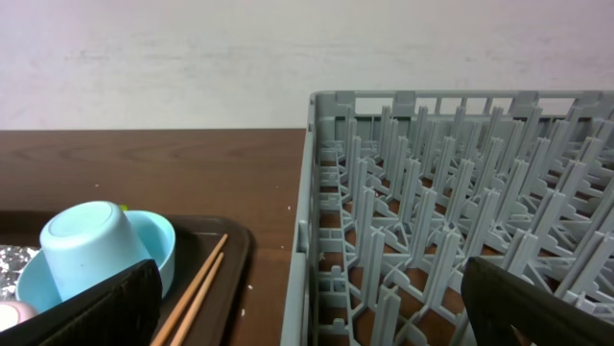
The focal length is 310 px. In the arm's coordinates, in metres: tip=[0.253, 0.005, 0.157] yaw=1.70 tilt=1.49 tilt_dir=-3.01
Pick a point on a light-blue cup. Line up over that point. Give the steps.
Light-blue cup: at (99, 238)
Spot straight below the gripper: below the image
Error right in the image: about -0.159 m
Error up in the image: about 0.112 m
Image right, in the arm's axes = (cos(yaw), sin(yaw)) = (cos(1.70), sin(1.70)) = (-0.129, 0.992)
Image up, in the arm's axes = (-sin(yaw), cos(yaw)) = (-0.992, -0.129)
Move = error right * image right + error up * image up = -0.159 * (-0.129, 0.992) + 0.112 * (-0.992, -0.129) = (-0.091, -0.172) m
Target = tip + move = (0.253, 0.005) + (-0.091, -0.172) = (0.162, -0.167) m
Distance to move = sqrt((-0.091)^2 + (-0.172)^2) = 0.195 m
Lined up already (within 0.02 m)? 0.195 >= 0.02, so no
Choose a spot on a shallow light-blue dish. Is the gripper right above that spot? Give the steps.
Shallow light-blue dish: at (36, 293)
Spot straight below the gripper: below the image
Error right in the image: about -0.222 m
Error up in the image: about 0.102 m
Image right, in the arm's axes = (cos(yaw), sin(yaw)) = (cos(1.70), sin(1.70)) = (-0.129, 0.992)
Image up, in the arm's axes = (-sin(yaw), cos(yaw)) = (-0.992, -0.129)
Move = error right * image right + error up * image up = -0.222 * (-0.129, 0.992) + 0.102 * (-0.992, -0.129) = (-0.073, -0.233) m
Target = tip + move = (0.253, 0.005) + (-0.073, -0.233) = (0.180, -0.228) m
Distance to move = sqrt((-0.073)^2 + (-0.233)^2) = 0.244 m
Lined up (within 0.02 m)? 0.244 >= 0.02, so no
